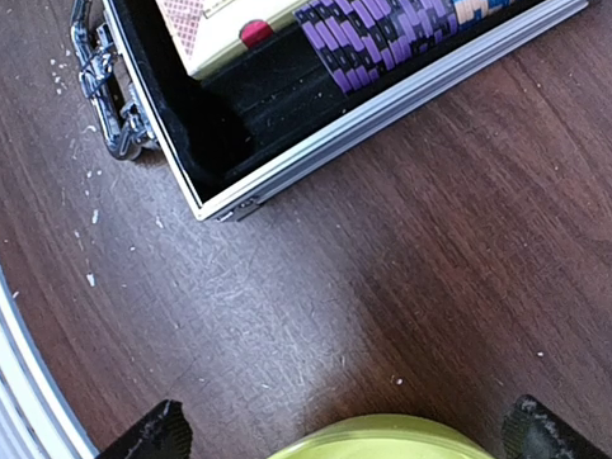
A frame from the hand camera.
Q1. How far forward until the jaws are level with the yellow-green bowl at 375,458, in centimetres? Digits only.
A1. 4.1

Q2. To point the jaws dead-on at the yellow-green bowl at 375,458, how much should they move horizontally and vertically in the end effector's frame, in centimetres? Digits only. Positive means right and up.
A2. [1.3, -8.2]

